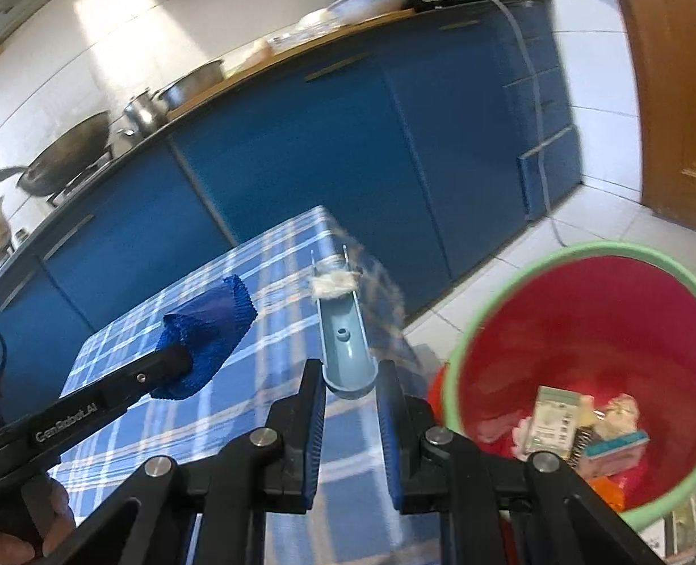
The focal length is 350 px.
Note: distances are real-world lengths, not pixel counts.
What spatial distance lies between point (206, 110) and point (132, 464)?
59.5 cm

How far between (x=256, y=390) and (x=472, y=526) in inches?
10.19

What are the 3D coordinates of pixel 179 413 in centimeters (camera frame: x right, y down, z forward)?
(-16.6, 12.9, 29.8)

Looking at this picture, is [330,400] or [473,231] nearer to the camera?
[330,400]

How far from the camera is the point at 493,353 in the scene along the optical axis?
30.6cm

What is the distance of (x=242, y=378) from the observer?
0.990 feet

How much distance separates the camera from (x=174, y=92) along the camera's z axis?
0.729 meters

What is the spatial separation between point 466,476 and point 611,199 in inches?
56.36

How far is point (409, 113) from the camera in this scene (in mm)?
750

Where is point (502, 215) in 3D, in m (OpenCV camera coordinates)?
(0.493, -0.215, 1.026)

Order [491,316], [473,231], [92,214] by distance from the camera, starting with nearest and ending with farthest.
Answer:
[491,316], [92,214], [473,231]

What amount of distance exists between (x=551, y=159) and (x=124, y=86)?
1464 mm

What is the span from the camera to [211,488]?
0.188ft

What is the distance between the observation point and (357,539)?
0.156 metres

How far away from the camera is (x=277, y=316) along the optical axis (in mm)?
352

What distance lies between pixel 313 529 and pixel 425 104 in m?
0.853

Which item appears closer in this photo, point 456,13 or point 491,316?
point 491,316

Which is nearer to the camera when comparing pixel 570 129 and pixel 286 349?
pixel 286 349

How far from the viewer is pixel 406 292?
38.28 inches

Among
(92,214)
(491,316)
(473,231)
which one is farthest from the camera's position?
(473,231)

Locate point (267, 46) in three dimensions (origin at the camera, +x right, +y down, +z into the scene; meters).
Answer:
(-0.172, -0.502, 0.606)

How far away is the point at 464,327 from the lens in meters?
0.944

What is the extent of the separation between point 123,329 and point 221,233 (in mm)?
282
